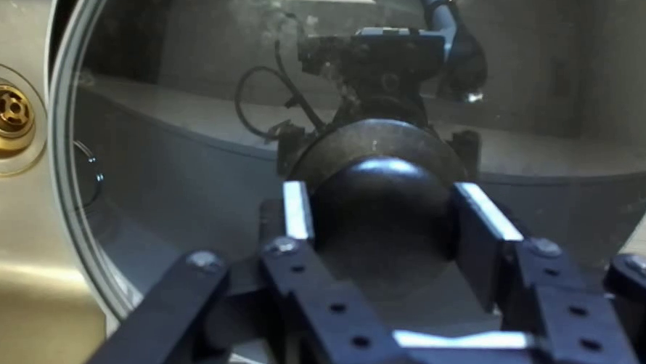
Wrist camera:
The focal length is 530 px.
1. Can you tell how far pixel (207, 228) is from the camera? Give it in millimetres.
224 millimetres
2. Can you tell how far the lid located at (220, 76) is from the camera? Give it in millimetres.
208 millimetres
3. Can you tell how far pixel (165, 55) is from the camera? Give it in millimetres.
205 millimetres
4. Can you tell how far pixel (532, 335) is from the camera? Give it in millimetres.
108 millimetres
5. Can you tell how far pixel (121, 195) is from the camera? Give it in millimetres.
219 millimetres
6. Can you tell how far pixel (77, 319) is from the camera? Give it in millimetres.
516 millimetres
